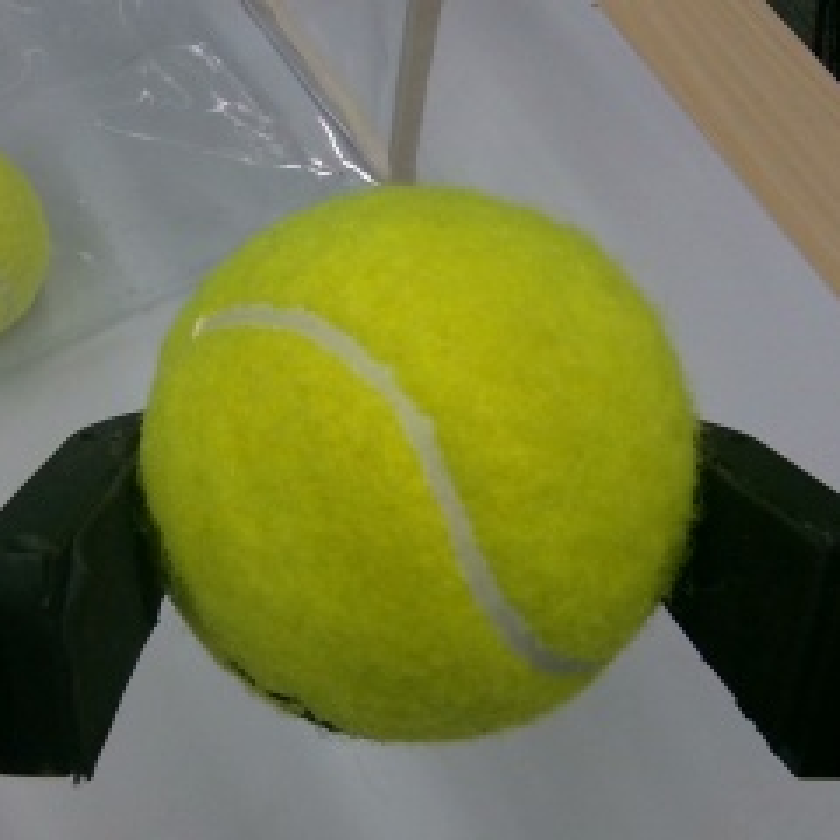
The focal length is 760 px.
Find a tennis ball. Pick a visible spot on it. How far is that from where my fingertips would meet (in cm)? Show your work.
Where the fingertips would meet: pixel (401, 464), depth ≈ 11.2 cm
Tennis ball: pixel (421, 449), depth ≈ 6.6 cm
Forward = object depth - fingertip depth = 6.6 - 11.2 = -4.6 cm
Right of the fingertips ≈ -0.2 cm
Down from the fingertips ≈ -0.4 cm
Straight-line distance = √(forward² + right² + down²) = √((-4.6)² + (-0.2)² + (-0.4)²) = 4.6 cm
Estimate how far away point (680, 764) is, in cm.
22.5
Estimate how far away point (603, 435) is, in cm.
7.0
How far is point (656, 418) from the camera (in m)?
0.074
